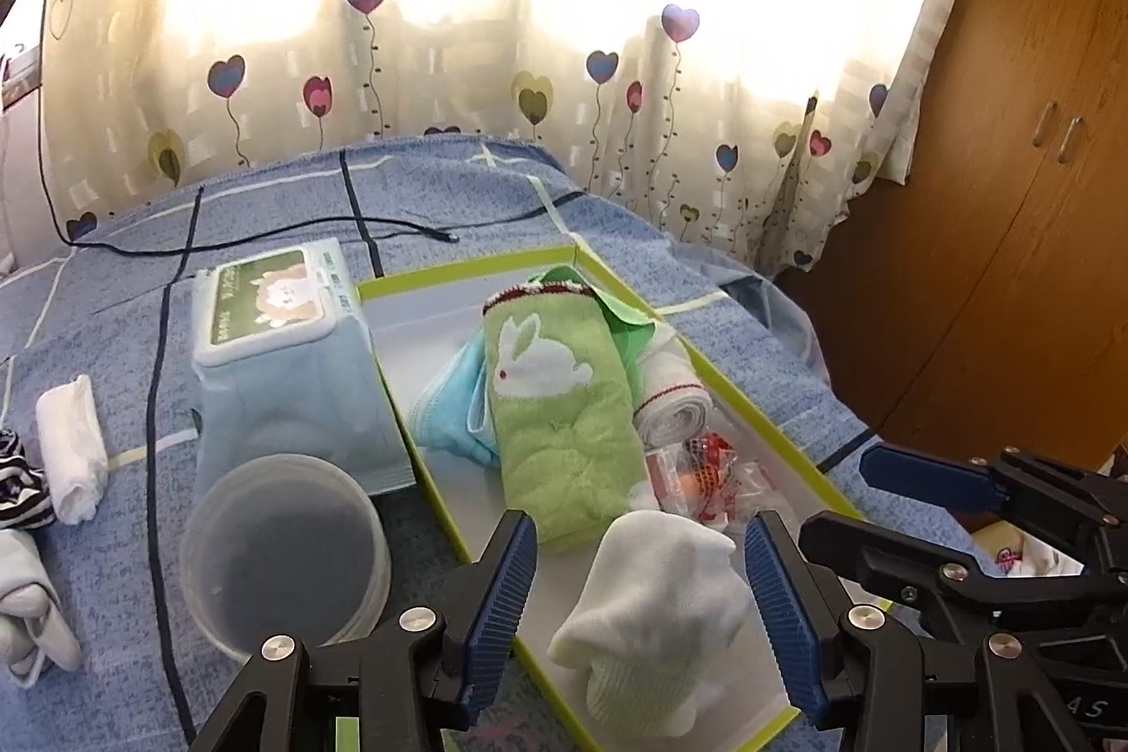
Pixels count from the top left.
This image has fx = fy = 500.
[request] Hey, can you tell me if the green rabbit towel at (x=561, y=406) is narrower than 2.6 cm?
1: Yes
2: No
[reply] 2
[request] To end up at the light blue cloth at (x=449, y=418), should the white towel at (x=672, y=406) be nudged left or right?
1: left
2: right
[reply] 1
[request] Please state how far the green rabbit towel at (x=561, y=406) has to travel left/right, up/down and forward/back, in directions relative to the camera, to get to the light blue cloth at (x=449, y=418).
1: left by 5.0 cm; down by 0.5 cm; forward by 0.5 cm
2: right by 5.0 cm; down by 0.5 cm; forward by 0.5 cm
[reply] 1
